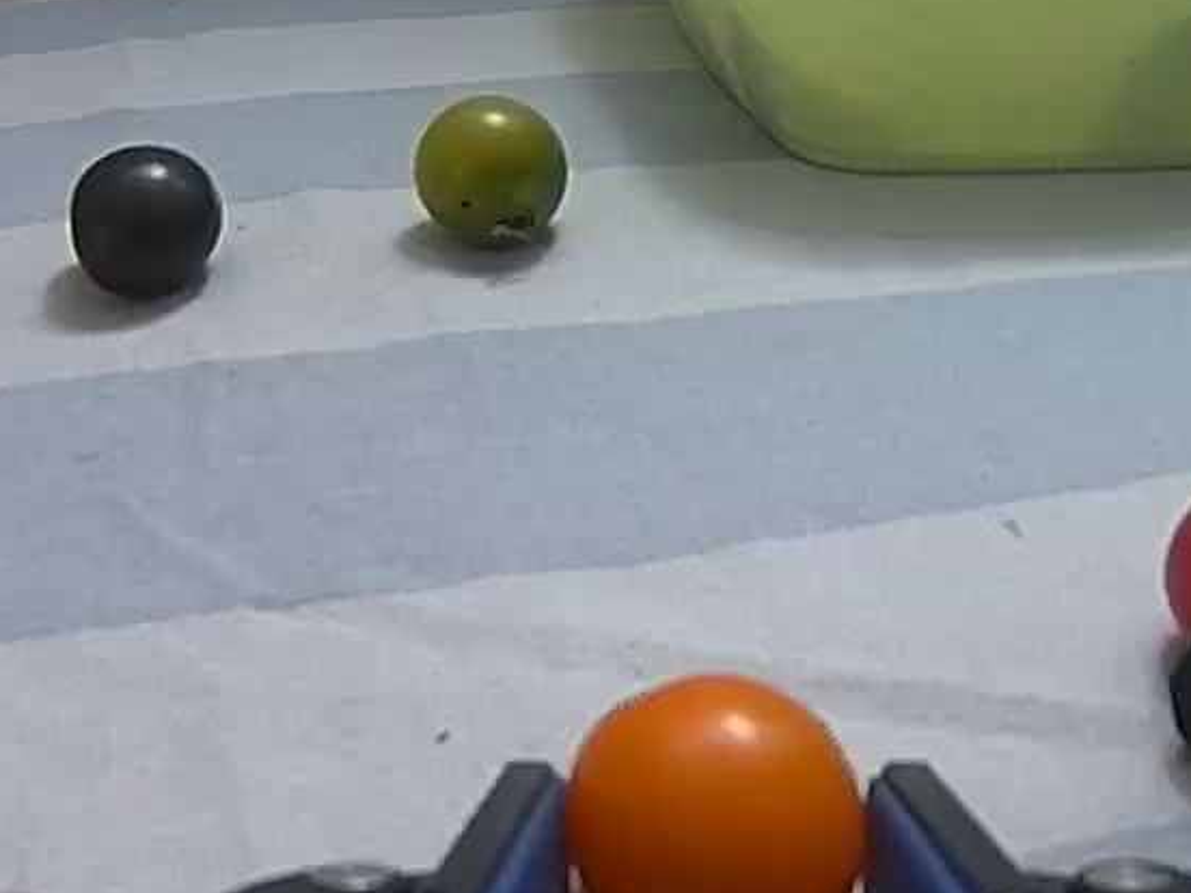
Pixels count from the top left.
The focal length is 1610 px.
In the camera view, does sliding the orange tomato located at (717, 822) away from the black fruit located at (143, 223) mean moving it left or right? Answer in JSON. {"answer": "right"}
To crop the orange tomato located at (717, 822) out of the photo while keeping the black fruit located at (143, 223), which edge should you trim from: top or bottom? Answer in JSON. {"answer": "bottom"}
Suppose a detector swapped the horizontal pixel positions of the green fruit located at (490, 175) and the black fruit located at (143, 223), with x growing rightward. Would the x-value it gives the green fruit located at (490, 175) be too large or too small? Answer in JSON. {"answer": "too small"}
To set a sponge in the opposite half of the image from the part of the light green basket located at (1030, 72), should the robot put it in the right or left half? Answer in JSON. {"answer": "left"}
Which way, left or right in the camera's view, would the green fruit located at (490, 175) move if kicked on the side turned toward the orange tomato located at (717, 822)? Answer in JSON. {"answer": "left"}
